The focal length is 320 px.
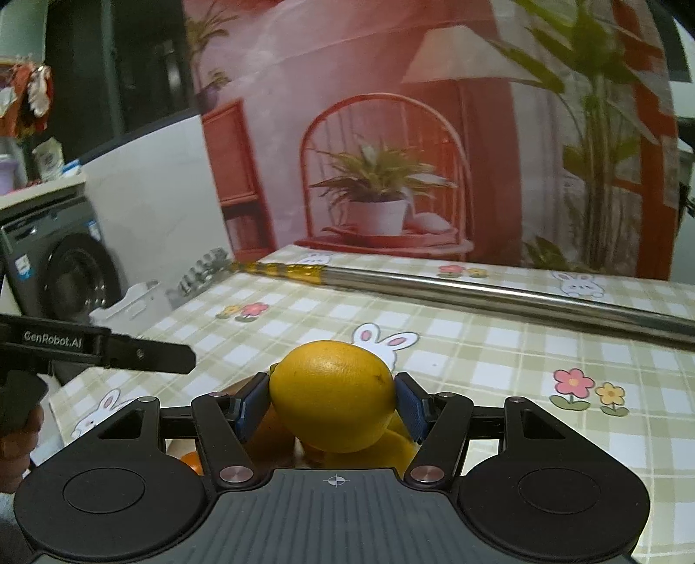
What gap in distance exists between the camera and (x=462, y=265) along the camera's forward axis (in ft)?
1.605

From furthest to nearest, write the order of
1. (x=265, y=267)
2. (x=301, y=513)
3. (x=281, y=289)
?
(x=265, y=267)
(x=281, y=289)
(x=301, y=513)

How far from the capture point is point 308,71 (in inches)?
24.66

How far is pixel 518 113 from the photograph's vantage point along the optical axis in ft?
1.554

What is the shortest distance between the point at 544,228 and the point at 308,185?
22.48 inches

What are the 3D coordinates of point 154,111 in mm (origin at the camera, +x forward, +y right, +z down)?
(1512, -1089, -1167)

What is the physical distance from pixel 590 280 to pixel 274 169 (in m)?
0.763

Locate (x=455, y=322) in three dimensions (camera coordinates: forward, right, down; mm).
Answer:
(347, 138, 23)

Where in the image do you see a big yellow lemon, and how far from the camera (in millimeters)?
(332, 395), 121 millimeters

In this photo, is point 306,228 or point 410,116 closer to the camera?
point 410,116

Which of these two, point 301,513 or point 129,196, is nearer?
point 301,513

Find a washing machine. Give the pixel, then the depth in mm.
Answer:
(65,273), 1083 mm

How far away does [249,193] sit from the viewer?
87.9 cm

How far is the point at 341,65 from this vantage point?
1.923 ft

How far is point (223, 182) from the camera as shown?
90.1cm

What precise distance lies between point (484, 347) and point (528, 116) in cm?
49.4

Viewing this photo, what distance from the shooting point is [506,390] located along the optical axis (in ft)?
0.794

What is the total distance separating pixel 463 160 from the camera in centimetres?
58.4

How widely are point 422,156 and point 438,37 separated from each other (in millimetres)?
274
